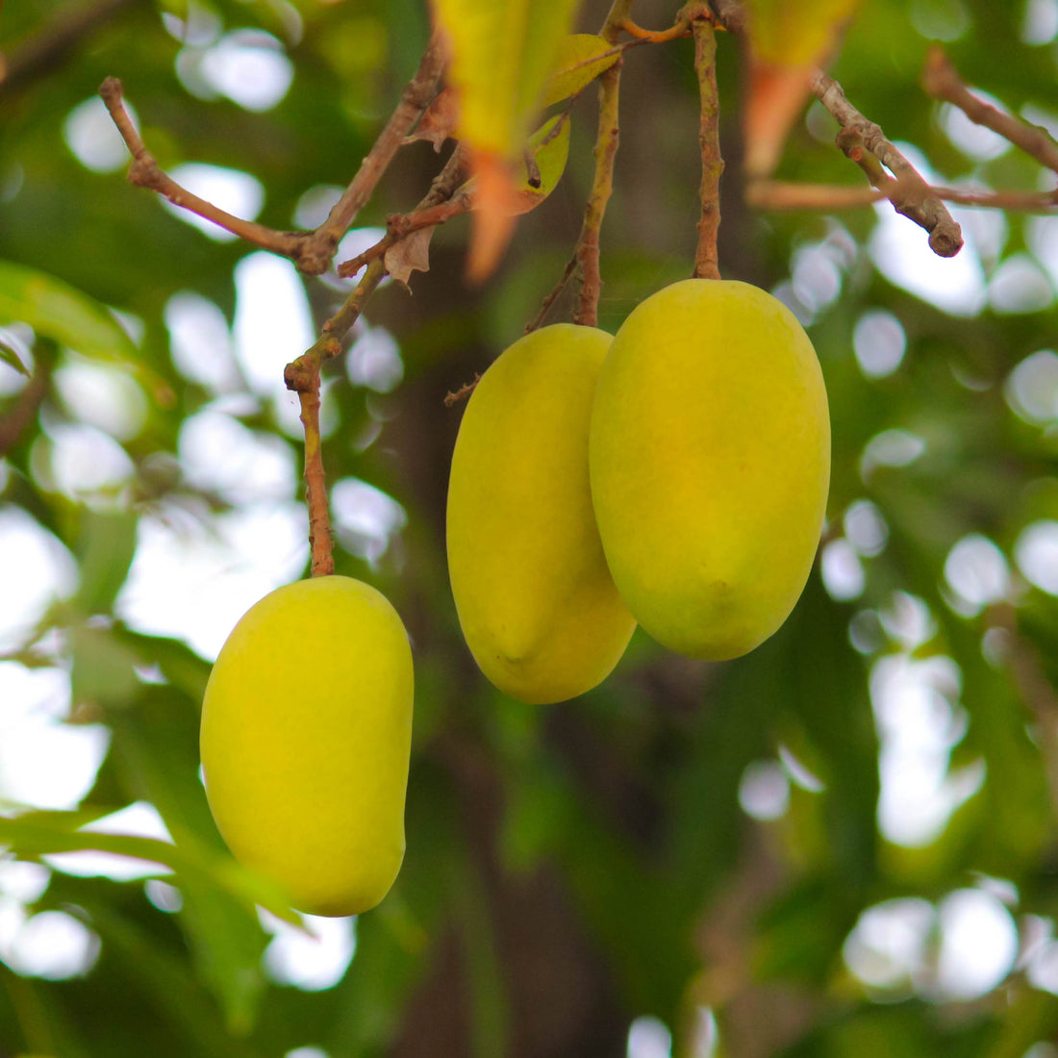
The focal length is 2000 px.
How far away does the surface at [652, 557] sit from the point where this was shot (centimeters)? ~54.4 centimeters
Need depth of the ripe yellow fruit located at [533, 524] from the camera. Report lengths in centimeters. ~58.5 centimeters
For this image, determine the depth of the yellow-green leaf located at [543, 162]. Report lengths in centimeters. ~61.2 centimeters
how far away is the fruit stalk located at [308, 398] from the camera in this shot
Report lengths in centimeters. ~58.3 centimeters
depth from camera for the surface at [639, 561]
Report lengths in centimeters. ~54.6 centimeters
Give the range difference of the surface at [746, 491] relative to the surface at [765, 135]. Report lengths in centimeters. ~12.1 centimeters
how far apart the ripe yellow fruit located at [533, 524] and the fruit stalk located at [308, 398]
Report lengths in centimeters. ~7.5 centimeters
